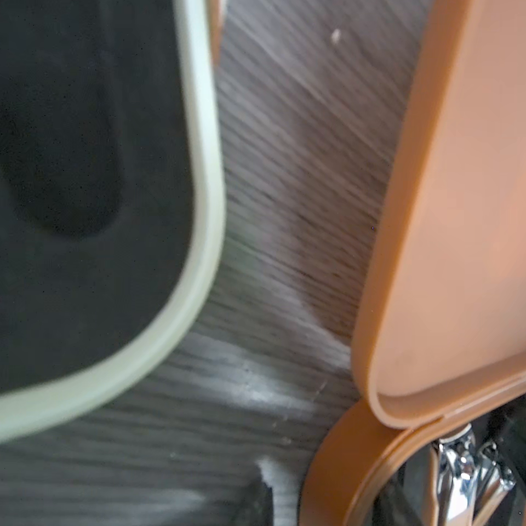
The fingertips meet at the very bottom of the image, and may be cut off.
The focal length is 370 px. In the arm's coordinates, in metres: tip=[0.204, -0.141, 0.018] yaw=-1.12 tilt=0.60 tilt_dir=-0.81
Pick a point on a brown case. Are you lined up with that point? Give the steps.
Brown case: pixel (520, 178)
Going straight down, the gripper lands at: (314, 505)
Gap right in the image ≈ 0.035 m
Gap up in the image ≈ 0.075 m
Image right, in the arm's axes = (cos(yaw), sin(yaw)) = (cos(-1.12), sin(-1.12)) = (0.436, -0.900)
Image up, in the arm's axes = (-sin(yaw), cos(yaw)) = (0.900, 0.436)
Move = gap right * image right + gap up * image up = 0.035 * (0.436, -0.900) + 0.075 * (0.900, 0.436) = (0.083, 0.001) m
Target = tip + move = (0.204, -0.141) + (0.083, 0.001) = (0.287, -0.140) m
Distance to move = sqrt(0.083^2 + 0.001^2) = 0.083 m
Lined up (within 0.02 m)? 0.083 >= 0.02, so no
